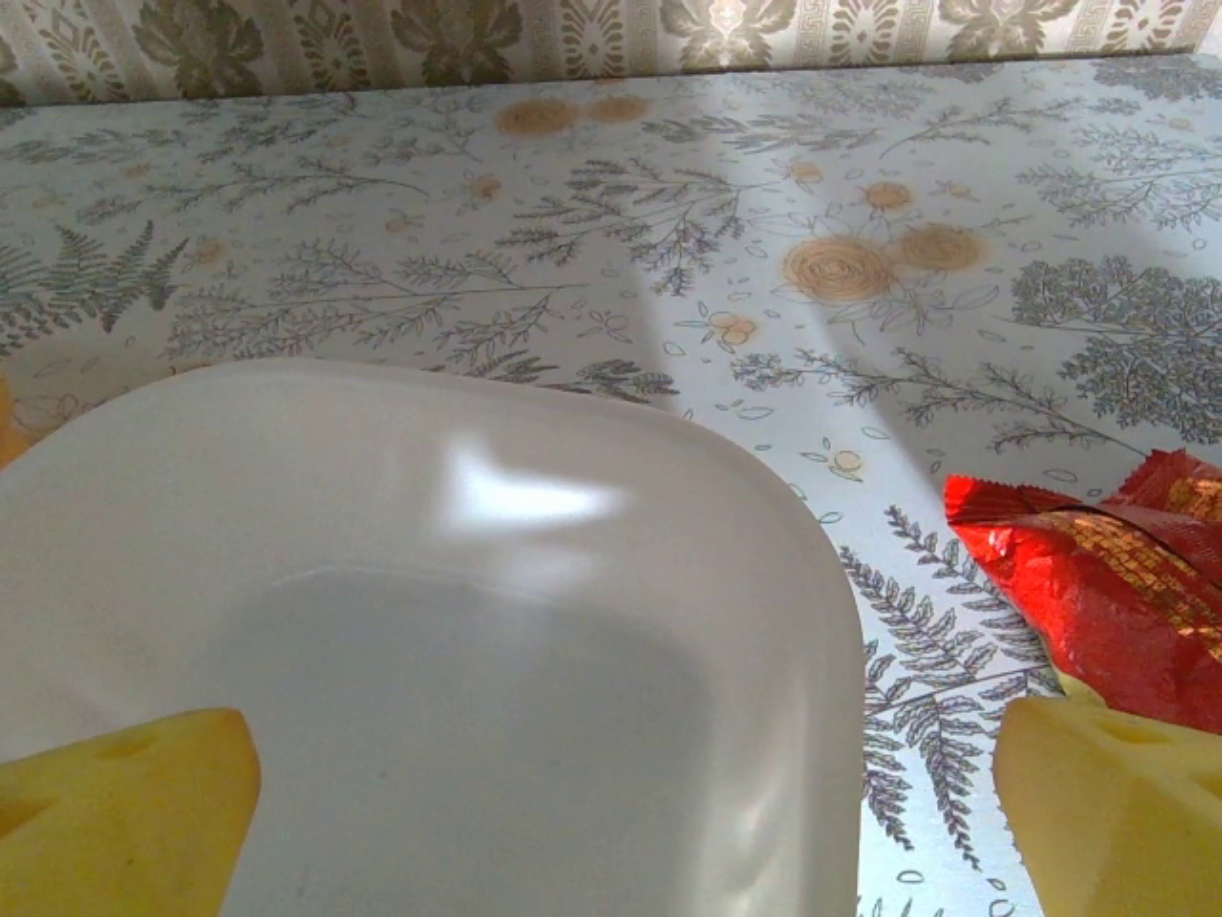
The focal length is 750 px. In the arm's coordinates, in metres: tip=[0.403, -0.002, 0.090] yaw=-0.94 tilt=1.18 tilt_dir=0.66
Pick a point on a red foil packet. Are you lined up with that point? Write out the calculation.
Red foil packet: pixel (1089, 554)
Spot straight below the gripper: (646, 886)
Gap right in the image ≈ 0.098 m
Gap up in the image ≈ 0.053 m
Image right, in the arm's axes = (cos(yaw), sin(yaw)) = (cos(-0.94), sin(-0.94)) = (0.590, -0.808)
Image up, in the arm's axes = (-sin(yaw), cos(yaw)) = (0.808, 0.590)
Move = gap right * image right + gap up * image up = 0.098 * (0.590, -0.808) + 0.053 * (0.808, 0.590) = (0.101, -0.048) m
New position = tip + move = (0.403, -0.002) + (0.101, -0.048) = (0.504, -0.050) m
Distance to move = sqrt(0.101^2 + (-0.048)^2) = 0.112 m
Lined up (within 0.02 m)? 0.112 >= 0.02, so no
